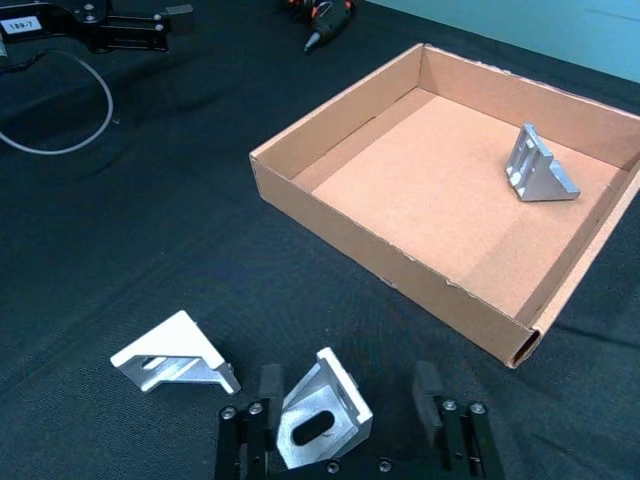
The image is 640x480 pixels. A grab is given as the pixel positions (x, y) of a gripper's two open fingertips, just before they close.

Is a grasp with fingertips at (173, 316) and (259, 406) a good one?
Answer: Yes

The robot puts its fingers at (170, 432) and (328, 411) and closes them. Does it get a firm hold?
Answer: No

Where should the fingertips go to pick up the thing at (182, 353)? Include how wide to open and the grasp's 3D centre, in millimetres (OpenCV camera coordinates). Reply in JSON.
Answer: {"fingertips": [[145, 421], [226, 311]], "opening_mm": 67, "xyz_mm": [-68, 64, 207]}

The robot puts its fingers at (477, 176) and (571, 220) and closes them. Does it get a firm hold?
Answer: No

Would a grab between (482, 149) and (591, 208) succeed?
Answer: Yes

